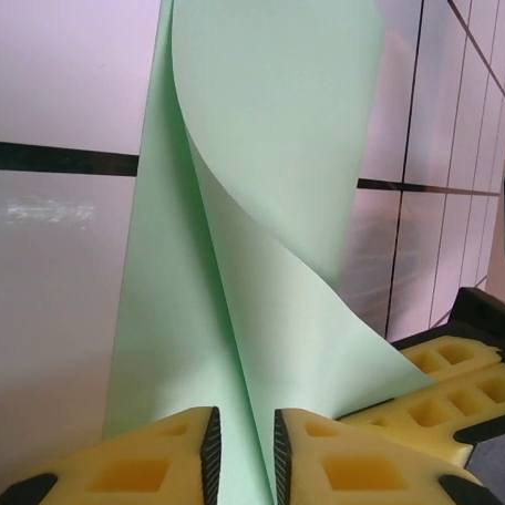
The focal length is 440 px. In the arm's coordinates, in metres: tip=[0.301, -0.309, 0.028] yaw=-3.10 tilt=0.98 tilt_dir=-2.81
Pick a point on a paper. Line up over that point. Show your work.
Paper: at (261, 94)
Spot straight below the gripper: (183, 402)
Gap right in the image ~ 0.030 m
Gap up in the image ~ 0.073 m
Image right, in the arm's axes = (cos(yaw), sin(yaw)) = (cos(-3.10), sin(-3.10)) = (-0.999, -0.042)
Image up, in the arm's axes = (-sin(yaw), cos(yaw)) = (0.042, -0.999)
Move = gap right * image right + gap up * image up = 0.030 * (-0.999, -0.042) + 0.073 * (0.042, -0.999) = (-0.027, -0.074) m
Target = tip + move = (0.301, -0.309) + (-0.027, -0.074) = (0.274, -0.383) m
Length of the move = sqrt((-0.027)**2 + (-0.074)**2) = 0.079 m
Lined up before moving (within 0.02 m)? 0.079 >= 0.02, so no
